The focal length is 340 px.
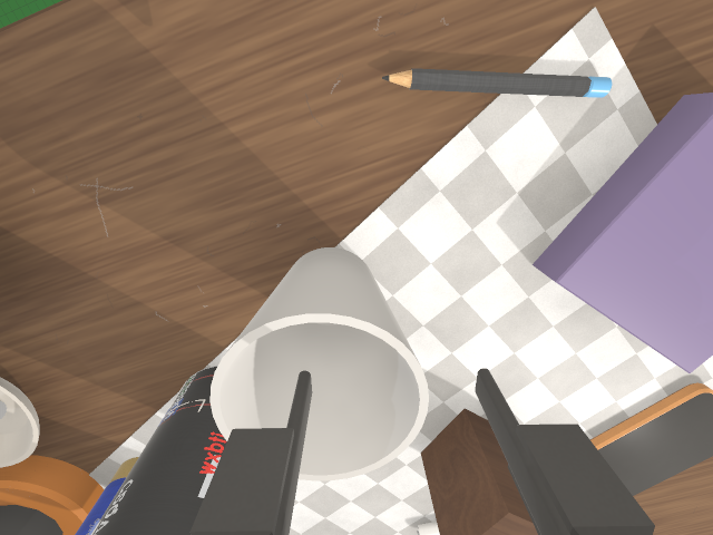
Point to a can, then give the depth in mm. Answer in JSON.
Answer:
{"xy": [171, 468], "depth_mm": 141}

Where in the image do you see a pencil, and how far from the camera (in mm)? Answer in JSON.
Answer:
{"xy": [502, 83], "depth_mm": 145}

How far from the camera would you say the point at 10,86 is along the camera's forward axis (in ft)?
0.481

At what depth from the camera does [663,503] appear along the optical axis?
27.5cm

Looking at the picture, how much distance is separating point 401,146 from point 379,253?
2.17 inches

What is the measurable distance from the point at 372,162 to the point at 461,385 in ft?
0.497

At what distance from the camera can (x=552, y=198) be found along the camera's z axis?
173 mm

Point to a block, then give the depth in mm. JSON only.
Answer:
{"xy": [472, 482], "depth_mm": 192}

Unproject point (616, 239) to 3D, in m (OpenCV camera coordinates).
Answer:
(0.122, -0.013, 0.158)

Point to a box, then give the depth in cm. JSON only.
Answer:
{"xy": [651, 240], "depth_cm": 15.8}

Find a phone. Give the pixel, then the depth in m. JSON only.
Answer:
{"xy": [661, 439], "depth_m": 0.233}

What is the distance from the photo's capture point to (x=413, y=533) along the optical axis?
0.913ft

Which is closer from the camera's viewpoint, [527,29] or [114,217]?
[527,29]

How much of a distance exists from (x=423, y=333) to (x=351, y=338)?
0.049 m

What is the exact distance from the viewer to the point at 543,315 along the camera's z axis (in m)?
0.201

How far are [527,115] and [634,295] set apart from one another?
4.14 inches

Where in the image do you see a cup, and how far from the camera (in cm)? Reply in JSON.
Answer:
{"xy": [341, 363], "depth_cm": 16.7}

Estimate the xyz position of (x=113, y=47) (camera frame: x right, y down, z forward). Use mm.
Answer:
(-103, -93, 143)

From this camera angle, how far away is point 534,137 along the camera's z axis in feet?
0.530

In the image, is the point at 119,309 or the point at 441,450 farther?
the point at 441,450

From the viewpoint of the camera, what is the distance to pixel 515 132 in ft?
0.526

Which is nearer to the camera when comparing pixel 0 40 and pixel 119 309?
pixel 0 40

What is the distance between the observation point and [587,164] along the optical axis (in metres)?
0.167
